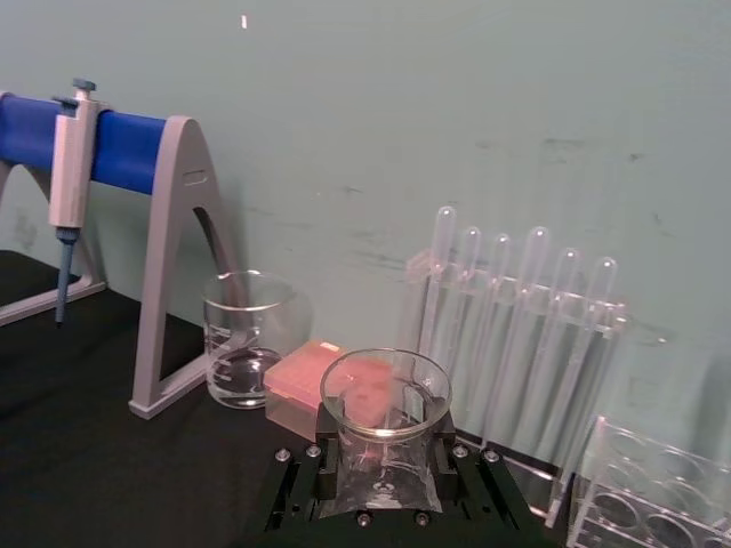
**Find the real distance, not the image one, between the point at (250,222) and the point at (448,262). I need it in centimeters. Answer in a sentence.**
In the real scene, the point at (250,222) and the point at (448,262) are separated by 23.4 centimeters, point to point.

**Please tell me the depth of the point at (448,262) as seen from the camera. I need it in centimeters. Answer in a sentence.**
In this image, the depth of the point at (448,262) is roughly 38.5 centimeters.

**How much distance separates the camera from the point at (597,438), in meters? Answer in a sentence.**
The camera sees the point at (597,438) at a depth of 0.356 meters.

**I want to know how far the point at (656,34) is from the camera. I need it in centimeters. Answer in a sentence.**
Looking through the camera, the point at (656,34) is about 28.4 centimeters away.

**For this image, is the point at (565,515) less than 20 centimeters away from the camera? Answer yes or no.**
No.

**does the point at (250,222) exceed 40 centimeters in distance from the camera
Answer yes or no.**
Yes.

